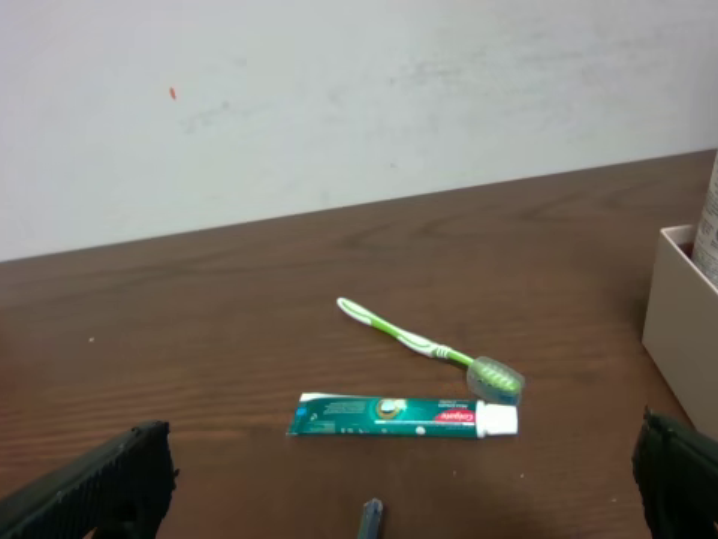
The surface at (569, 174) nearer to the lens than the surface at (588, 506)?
Nope.
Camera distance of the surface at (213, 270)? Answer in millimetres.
Maybe 542 millimetres.
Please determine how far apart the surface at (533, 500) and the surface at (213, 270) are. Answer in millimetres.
Around 403 millimetres.
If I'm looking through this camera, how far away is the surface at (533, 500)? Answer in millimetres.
It's roughly 250 millimetres from the lens.
